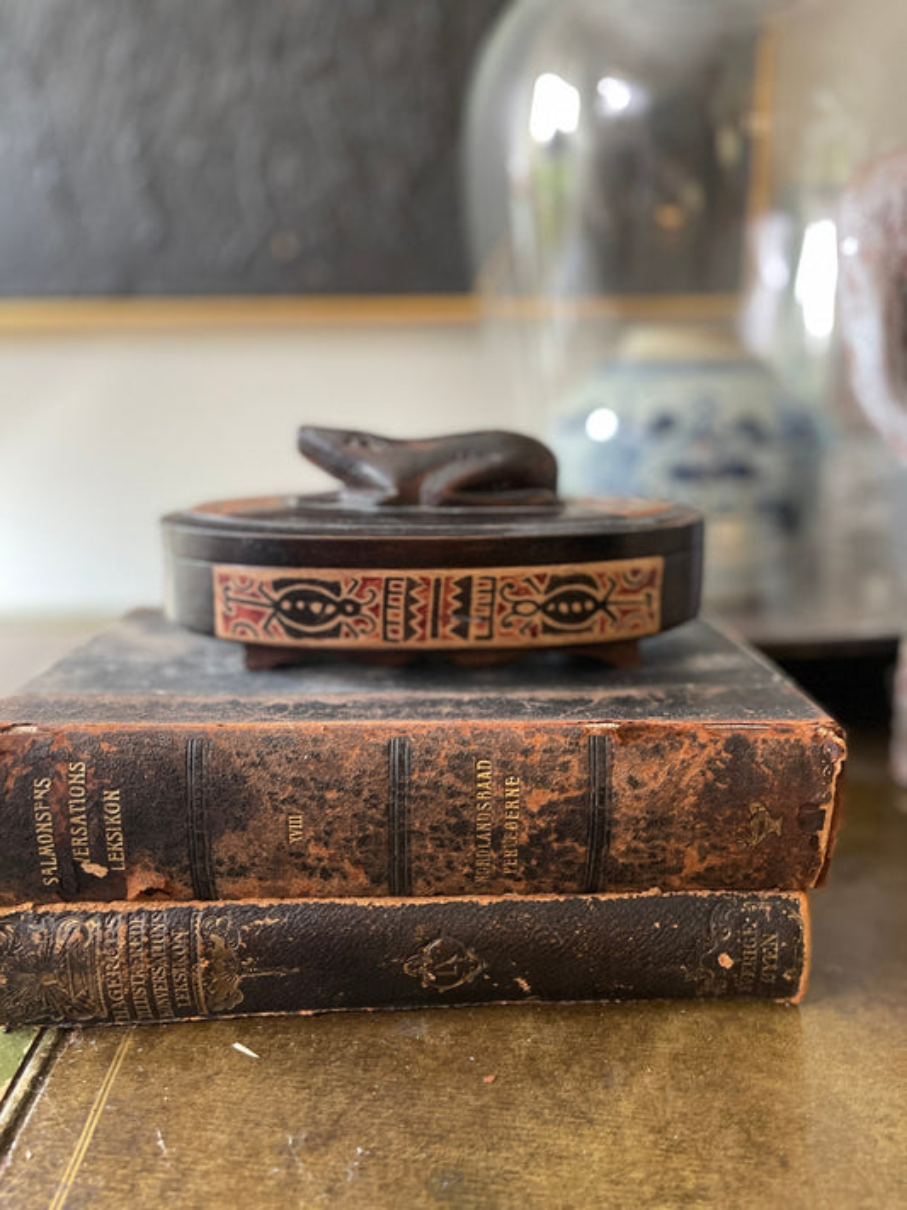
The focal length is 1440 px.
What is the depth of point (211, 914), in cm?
40.9
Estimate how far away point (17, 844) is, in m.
0.401
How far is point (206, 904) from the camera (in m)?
0.411
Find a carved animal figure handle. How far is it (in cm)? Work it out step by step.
Location: (436, 467)
Edge pixels: (303, 453), (555, 477)
Size in pixels = √((555 − 303)² + (477 − 453)²) = 253 px
True size ≈ 8.5 cm
Distance = focal length × true size / size in pixels = 1440 × 8.5 / 253 = 48.4 cm
